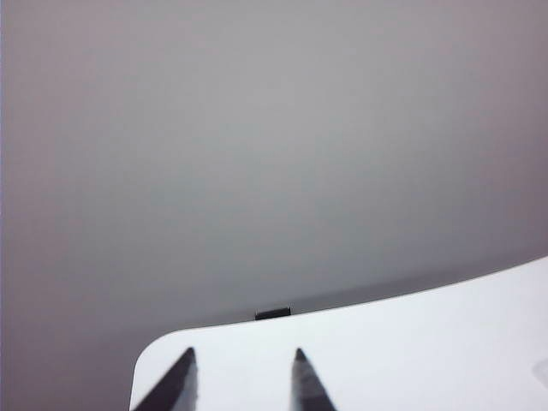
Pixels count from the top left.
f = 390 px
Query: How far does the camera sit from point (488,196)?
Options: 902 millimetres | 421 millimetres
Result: 902 millimetres
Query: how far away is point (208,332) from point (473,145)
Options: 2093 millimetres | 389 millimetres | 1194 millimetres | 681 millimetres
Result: 681 millimetres
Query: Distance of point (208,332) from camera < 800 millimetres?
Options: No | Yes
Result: Yes
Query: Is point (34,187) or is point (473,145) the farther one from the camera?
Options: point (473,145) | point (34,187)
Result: point (473,145)
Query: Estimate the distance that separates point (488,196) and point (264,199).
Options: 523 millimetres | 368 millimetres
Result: 523 millimetres
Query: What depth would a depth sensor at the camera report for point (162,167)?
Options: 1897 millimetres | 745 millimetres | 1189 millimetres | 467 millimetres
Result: 745 millimetres
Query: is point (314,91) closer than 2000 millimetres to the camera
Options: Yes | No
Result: Yes
